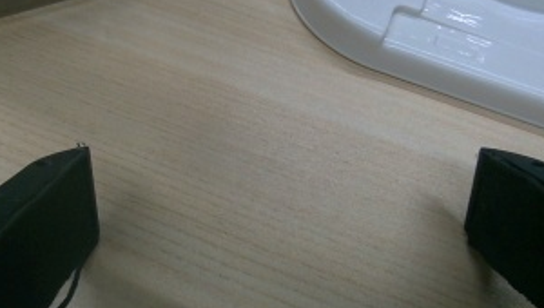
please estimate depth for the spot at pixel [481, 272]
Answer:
10.0 cm
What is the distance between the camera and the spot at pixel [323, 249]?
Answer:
10.0 cm
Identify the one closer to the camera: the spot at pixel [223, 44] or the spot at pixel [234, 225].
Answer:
The spot at pixel [234, 225]
